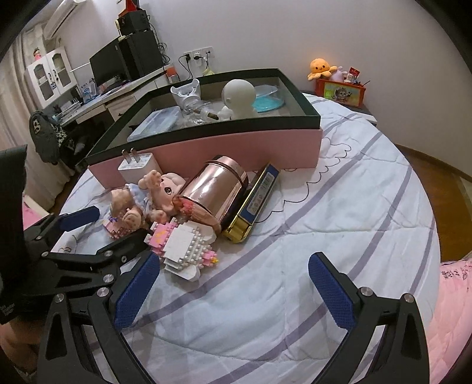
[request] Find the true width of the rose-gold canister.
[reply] 2.2 in.
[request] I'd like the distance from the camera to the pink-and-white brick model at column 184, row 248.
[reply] 4.6 in.
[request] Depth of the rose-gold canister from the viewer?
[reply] 5.0 in.
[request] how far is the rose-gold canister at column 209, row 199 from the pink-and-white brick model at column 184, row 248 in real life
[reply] 1.5 in.
